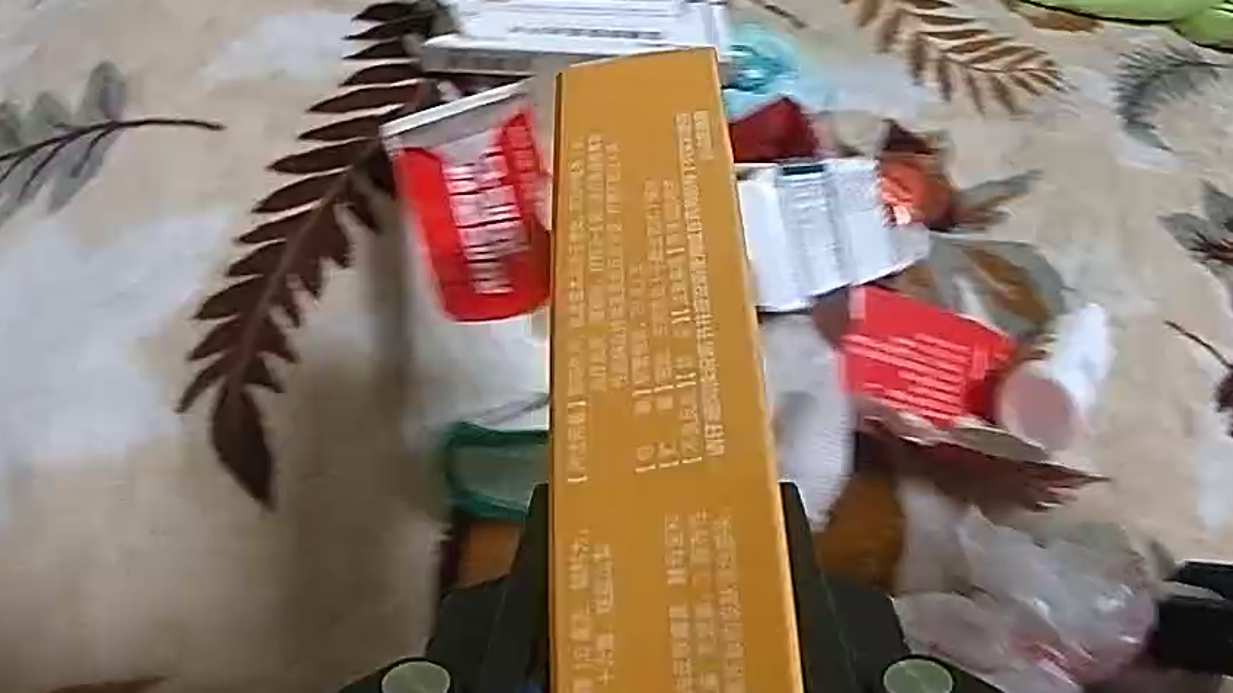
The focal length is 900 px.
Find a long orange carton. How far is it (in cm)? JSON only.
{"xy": [676, 667], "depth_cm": 7.8}
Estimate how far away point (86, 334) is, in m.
0.195
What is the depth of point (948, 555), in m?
0.231
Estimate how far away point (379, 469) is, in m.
0.203
